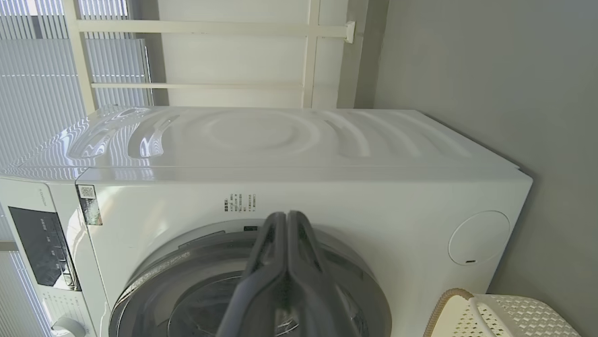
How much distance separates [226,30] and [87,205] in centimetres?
86.5

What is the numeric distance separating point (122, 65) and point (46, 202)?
0.849 metres

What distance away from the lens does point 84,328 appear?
47.6 centimetres

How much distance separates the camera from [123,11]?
1023mm

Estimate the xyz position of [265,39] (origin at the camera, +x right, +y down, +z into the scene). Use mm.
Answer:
(-116, -450, 1140)

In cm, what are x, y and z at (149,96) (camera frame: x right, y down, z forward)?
(-52.8, -25.6, 112.6)

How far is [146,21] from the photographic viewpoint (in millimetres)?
1026

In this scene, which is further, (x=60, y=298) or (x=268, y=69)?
(x=268, y=69)

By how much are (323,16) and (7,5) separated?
42.47 inches

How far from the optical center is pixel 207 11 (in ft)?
3.499

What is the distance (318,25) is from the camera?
1110mm

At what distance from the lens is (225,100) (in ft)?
3.885

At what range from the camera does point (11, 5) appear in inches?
39.97

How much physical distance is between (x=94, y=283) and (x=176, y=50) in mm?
893

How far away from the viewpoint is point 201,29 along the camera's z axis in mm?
1081

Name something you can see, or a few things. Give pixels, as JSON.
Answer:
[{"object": "machine", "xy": [316, 196]}]
